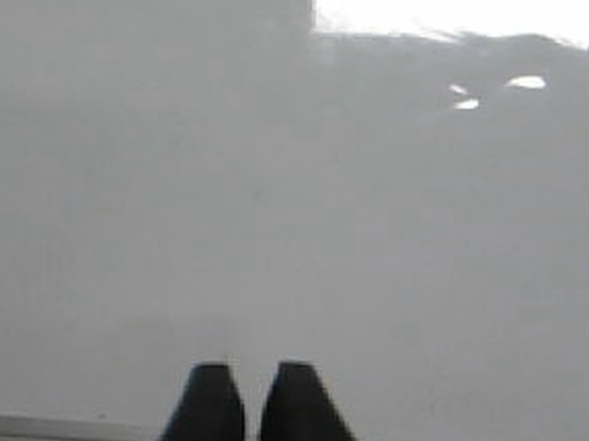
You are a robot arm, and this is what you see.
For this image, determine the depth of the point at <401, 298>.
Estimated at 163 mm.

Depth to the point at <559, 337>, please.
The point at <559, 337> sits about 164 mm away.

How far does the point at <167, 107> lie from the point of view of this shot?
Roughly 162 mm from the viewpoint.

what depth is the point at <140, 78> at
Roughly 162 mm from the viewpoint.

